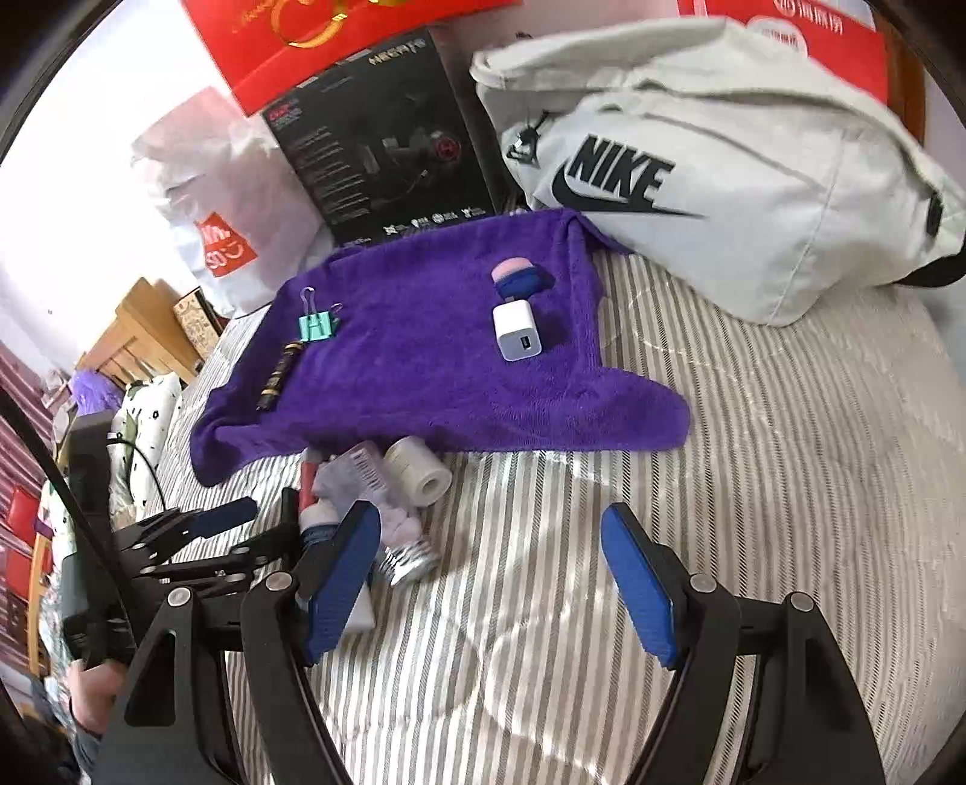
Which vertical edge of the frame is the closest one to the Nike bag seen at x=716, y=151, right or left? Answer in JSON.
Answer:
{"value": "right"}
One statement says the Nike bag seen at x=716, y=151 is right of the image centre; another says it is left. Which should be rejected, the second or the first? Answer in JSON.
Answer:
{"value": "the second"}
